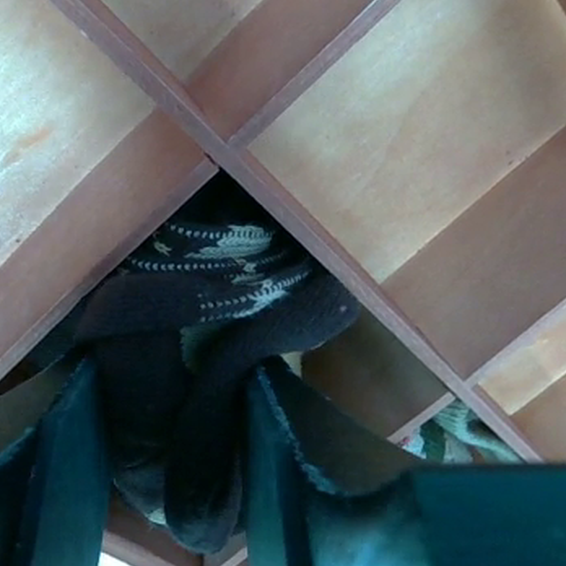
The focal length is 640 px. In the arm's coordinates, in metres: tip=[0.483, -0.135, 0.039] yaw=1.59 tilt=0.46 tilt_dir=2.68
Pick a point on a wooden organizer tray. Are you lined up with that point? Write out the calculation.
Wooden organizer tray: at (456, 70)
Going straight down, the gripper lands at: (177, 336)
Gap right in the picture: about 0.077 m
Gap up in the picture: about 0.054 m
Picture right, in the arm's axes = (cos(yaw), sin(yaw)) = (cos(1.59), sin(1.59)) = (-0.019, 1.000)
Picture up, in the arm's axes = (-sin(yaw), cos(yaw)) = (-1.000, -0.019)
Move = gap right * picture right + gap up * picture up = 0.077 * (-0.019, 1.000) + 0.054 * (-1.000, -0.019) = (-0.055, 0.076) m
Goal = tip + move = (0.483, -0.135) + (-0.055, 0.076) = (0.428, -0.059) m
Distance to move = sqrt((-0.055)^2 + 0.076^2) = 0.094 m
Lined up (within 0.02 m)? 0.094 >= 0.02, so no
